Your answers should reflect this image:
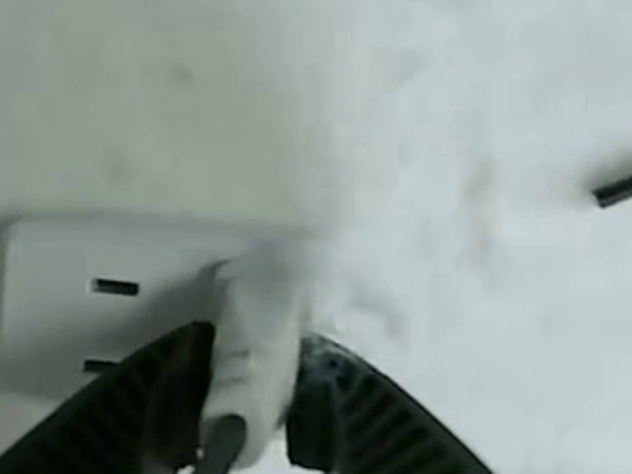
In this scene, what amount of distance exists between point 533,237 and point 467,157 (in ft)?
0.05

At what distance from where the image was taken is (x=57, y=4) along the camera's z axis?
0.402ft

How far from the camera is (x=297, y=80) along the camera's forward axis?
0.411ft

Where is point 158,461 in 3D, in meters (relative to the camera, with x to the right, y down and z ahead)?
(-0.020, 0.028, 0.109)

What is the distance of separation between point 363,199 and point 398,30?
2.4cm

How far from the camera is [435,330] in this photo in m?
0.13

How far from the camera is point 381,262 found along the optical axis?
0.13 metres

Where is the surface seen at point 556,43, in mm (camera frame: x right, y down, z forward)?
(33, -27, 124)

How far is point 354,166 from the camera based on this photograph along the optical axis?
12.8 centimetres

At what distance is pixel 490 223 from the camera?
0.13 meters

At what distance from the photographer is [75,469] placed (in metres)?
0.10

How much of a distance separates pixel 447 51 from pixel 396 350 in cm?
4.4

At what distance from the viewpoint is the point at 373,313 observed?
0.432 feet

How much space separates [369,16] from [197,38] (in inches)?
0.95

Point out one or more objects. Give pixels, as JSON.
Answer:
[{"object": "white plug", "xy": [256, 326]}, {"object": "white socket", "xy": [80, 311]}]
